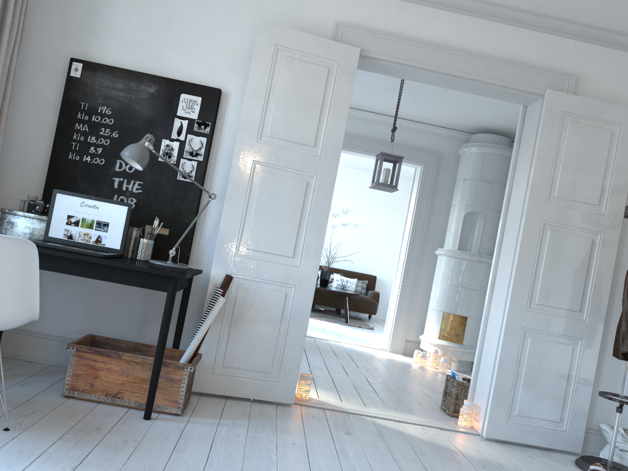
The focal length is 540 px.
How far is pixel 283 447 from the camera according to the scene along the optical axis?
2.73 m

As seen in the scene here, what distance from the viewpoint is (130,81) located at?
3421 mm

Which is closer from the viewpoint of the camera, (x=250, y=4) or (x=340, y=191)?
(x=250, y=4)

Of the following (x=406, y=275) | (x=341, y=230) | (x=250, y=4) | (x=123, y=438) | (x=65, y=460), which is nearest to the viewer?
(x=65, y=460)

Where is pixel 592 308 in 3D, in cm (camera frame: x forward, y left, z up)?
(361, -185, -42)

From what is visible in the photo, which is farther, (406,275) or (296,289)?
(406,275)

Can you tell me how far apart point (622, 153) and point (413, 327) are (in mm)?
3562

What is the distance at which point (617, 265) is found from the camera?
3710mm

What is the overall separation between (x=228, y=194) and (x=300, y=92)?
0.79m

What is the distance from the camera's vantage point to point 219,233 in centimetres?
334

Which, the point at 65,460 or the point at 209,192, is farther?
the point at 209,192

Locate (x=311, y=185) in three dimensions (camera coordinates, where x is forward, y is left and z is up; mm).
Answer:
(3467, 18, 382)

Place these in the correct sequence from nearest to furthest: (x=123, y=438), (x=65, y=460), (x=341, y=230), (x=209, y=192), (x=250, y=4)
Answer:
(x=65, y=460) < (x=123, y=438) < (x=209, y=192) < (x=250, y=4) < (x=341, y=230)

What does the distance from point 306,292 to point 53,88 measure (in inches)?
81.0

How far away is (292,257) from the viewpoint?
3.45 metres

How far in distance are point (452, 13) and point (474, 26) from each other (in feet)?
0.58

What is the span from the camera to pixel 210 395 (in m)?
3.39

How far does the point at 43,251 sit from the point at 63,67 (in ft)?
4.65

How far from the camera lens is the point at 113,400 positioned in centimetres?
287

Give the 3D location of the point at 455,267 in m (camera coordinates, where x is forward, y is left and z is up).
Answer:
(6.16, -1.61, -0.24)

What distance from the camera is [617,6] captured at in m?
3.32

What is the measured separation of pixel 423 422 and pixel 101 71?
3093 millimetres

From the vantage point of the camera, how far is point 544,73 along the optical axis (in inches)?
143
